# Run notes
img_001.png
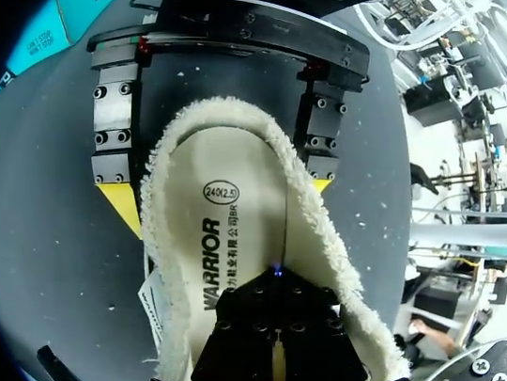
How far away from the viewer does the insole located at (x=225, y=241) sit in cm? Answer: ~9.7 centimeters
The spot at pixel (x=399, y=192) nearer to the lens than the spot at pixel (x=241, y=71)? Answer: No
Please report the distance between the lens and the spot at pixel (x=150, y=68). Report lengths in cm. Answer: ~11.3 centimeters
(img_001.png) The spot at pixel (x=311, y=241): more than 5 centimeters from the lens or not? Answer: Yes
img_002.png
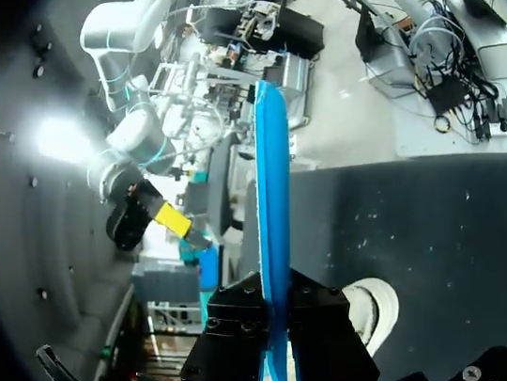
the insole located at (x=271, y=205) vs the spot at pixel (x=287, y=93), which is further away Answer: The spot at pixel (x=287, y=93)
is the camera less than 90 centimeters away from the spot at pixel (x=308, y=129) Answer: No
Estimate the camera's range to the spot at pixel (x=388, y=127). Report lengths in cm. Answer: ~87.5 centimeters
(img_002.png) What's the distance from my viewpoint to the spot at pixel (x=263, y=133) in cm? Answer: ~6.7 centimeters
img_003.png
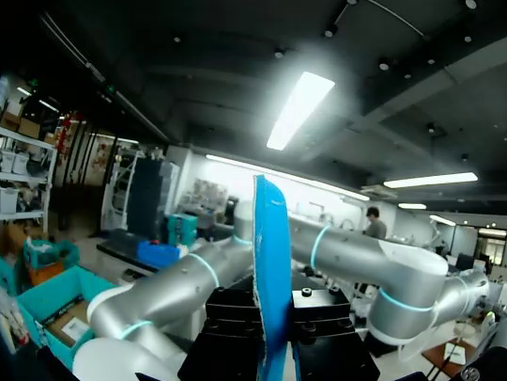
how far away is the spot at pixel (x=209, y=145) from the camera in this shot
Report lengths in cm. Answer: ~493.2 centimeters
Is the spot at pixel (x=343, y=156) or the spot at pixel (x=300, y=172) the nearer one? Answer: The spot at pixel (x=343, y=156)
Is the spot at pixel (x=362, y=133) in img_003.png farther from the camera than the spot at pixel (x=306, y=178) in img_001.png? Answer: Yes
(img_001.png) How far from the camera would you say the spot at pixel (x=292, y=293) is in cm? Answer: ~7.7 centimeters
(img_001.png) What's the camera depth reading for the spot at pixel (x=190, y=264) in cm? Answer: ~9.2 centimeters
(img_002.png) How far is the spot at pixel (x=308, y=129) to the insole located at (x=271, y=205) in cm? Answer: ~179.3 centimeters
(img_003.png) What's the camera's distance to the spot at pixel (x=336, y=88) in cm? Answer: ~227.9 centimeters
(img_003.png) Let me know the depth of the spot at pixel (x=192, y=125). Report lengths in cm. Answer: ~493.6 centimeters
